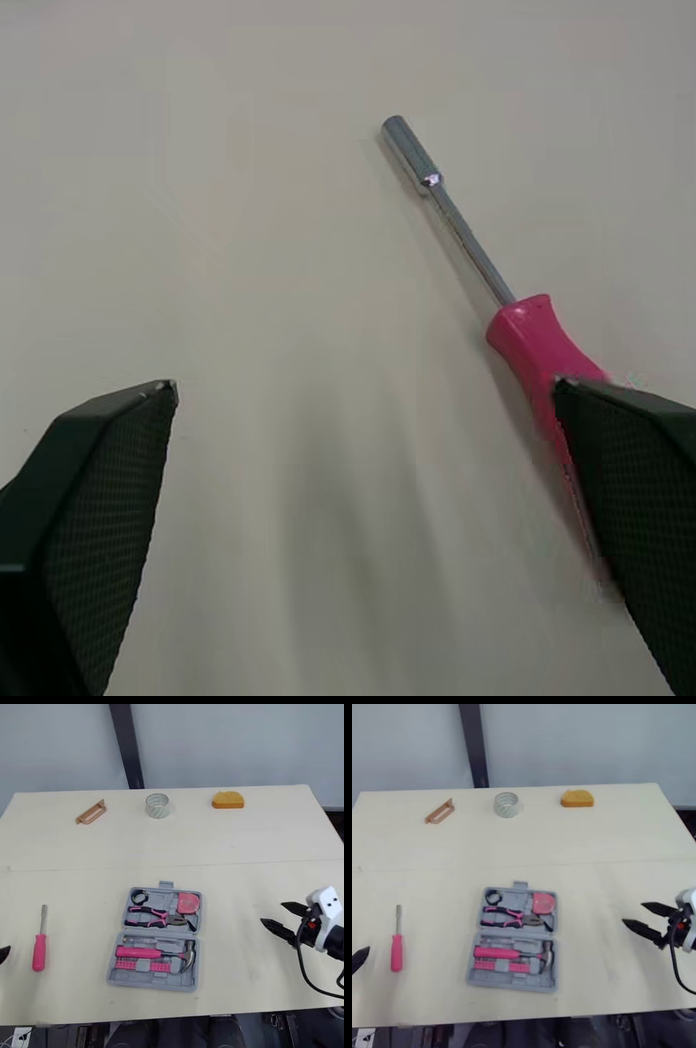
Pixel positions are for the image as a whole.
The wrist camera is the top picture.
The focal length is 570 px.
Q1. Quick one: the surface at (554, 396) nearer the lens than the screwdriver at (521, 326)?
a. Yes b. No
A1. a

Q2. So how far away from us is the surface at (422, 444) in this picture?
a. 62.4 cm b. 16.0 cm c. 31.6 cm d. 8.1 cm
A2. b

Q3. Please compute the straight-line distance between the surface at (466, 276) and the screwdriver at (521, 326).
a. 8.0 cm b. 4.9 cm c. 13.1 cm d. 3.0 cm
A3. d

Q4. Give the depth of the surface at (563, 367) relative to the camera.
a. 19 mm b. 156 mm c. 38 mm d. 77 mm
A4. b

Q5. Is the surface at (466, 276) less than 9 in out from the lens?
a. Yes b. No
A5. a

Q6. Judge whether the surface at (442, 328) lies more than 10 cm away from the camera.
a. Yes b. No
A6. a

